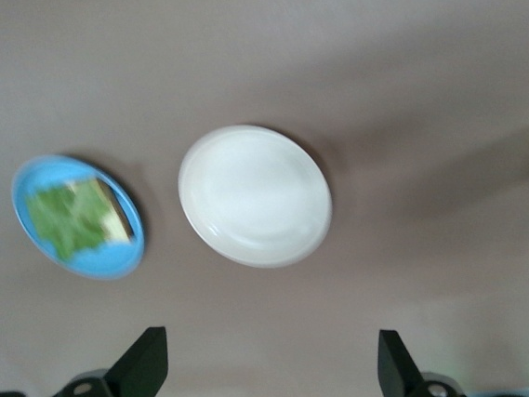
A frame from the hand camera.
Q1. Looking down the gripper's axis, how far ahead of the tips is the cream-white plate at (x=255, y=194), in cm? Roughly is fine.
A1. Roughly 33 centimeters.

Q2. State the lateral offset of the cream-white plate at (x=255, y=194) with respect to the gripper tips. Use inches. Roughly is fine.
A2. Left: 2 inches.

